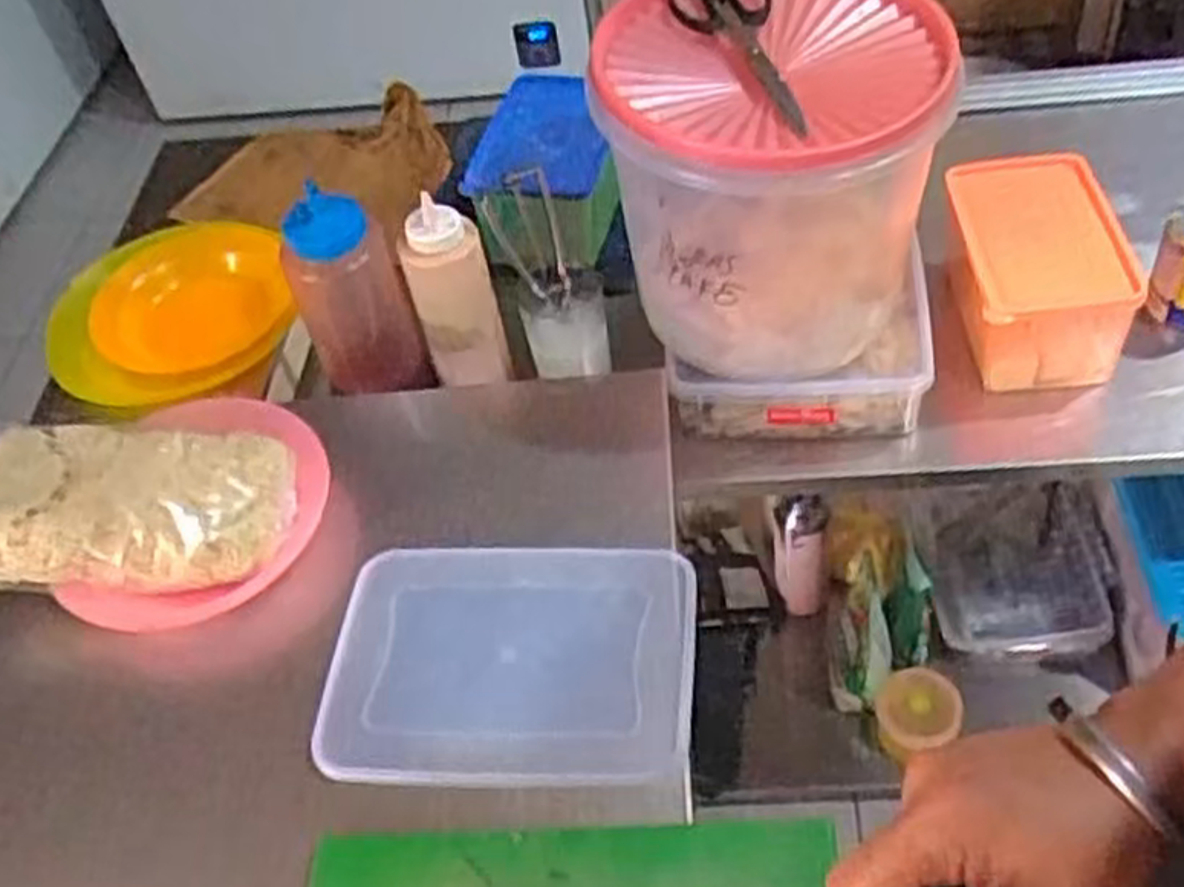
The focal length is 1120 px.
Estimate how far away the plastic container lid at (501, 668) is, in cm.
74.3
